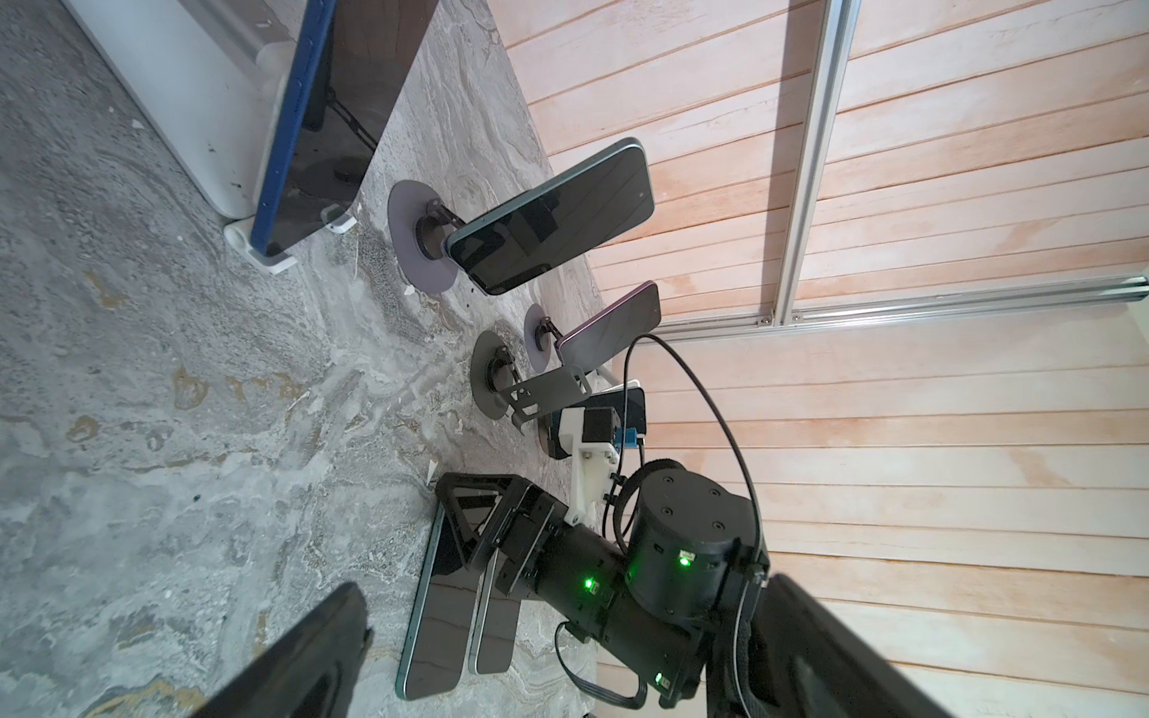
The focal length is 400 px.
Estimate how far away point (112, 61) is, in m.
0.154
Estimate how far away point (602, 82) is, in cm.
54.4
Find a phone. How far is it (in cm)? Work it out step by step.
Location: (596, 200)
Opposite edges: (465, 270), (647, 172)
Apparent span = √((647 − 465)² + (270 − 172)²) = 207 px
Physical span ≈ 14.5 cm
Distance = focal length × physical span / apparent span = 400 × 14.5 / 207 = 28.0 cm
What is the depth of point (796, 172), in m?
0.605
